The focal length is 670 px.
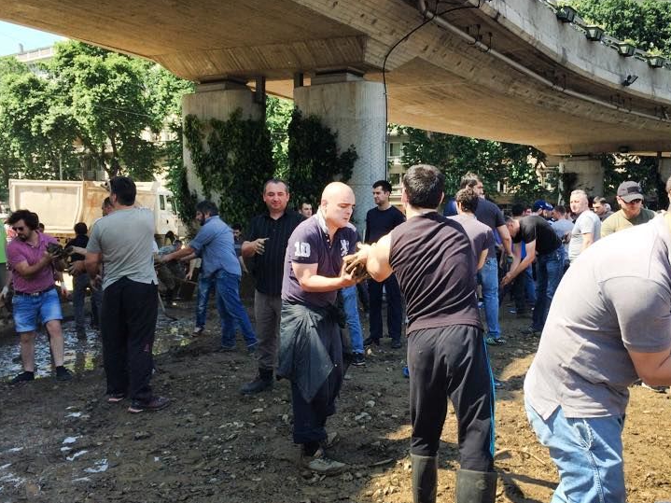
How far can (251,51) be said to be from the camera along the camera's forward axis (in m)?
13.3

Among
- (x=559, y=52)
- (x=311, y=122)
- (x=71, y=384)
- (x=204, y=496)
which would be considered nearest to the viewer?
(x=204, y=496)

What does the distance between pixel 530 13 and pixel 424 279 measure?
13435 millimetres

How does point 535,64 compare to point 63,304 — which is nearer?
point 63,304

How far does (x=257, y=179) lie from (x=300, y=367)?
1030 cm

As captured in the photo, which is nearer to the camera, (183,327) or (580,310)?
(580,310)

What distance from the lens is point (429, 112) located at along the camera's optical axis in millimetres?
21476

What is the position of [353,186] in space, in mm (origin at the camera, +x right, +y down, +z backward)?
(364, -1313, -13527)

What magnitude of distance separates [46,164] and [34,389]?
142 feet

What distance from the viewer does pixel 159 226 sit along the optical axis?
90.4 feet

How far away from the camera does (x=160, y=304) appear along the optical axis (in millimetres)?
12294

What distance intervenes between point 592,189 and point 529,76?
567 inches

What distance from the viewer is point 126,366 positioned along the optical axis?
22.0 ft

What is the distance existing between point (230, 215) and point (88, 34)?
14.2 ft

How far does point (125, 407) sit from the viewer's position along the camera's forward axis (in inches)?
255

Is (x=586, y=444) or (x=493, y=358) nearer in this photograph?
(x=586, y=444)

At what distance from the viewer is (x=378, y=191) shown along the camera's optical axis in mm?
8258

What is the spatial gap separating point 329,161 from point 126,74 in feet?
85.6

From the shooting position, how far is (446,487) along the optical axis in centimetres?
437

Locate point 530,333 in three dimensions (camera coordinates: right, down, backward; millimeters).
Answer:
(2791, 1175, -9406)

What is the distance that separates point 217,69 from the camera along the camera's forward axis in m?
14.1

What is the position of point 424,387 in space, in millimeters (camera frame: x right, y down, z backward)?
(464, 712, -3455)

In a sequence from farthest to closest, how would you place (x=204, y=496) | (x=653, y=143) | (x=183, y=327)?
(x=653, y=143), (x=183, y=327), (x=204, y=496)
